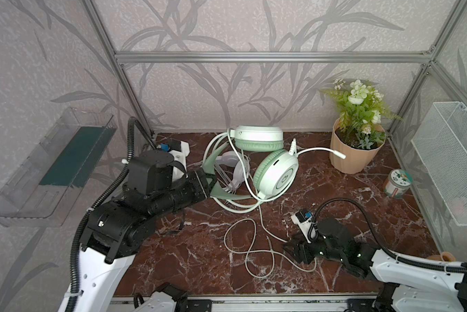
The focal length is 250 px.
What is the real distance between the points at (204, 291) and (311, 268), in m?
0.351
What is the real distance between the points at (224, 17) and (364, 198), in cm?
85.1
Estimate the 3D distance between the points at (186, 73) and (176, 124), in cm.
29.8
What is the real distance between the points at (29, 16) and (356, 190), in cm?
115.1
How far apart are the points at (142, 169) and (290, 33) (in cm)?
74.8
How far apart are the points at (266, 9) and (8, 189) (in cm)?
86.9
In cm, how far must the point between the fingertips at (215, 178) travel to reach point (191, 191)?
10.9
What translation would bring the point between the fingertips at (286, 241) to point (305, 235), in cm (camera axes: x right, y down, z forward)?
4.5, -4.6, -8.9
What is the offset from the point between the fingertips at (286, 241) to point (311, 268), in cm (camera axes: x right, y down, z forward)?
8.4, 9.7, 2.0
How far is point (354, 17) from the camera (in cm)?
87.5
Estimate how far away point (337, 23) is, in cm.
89.5
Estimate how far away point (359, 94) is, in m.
0.926
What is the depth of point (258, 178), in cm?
48.8
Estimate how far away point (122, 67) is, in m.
0.984
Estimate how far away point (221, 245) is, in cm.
88.5
